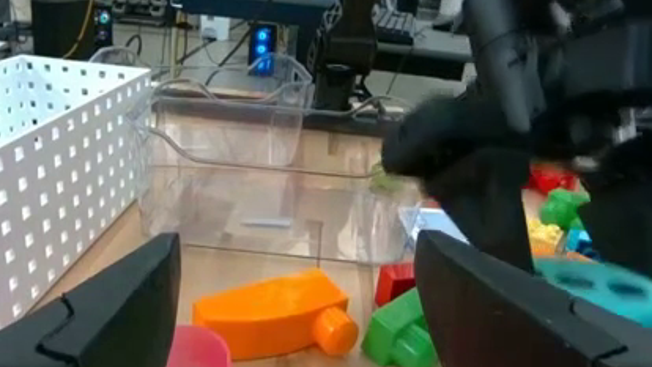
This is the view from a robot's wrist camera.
When the wrist drifts left in the image from above the green block near [397, 345], is it going toward or away from the orange block near [277, 315]? Answer: Toward.
Suppose I flip the picture like a mirror. Where does the orange block near [277, 315] land relative to the green block near [397, 345]: left or right? Answer: Right.
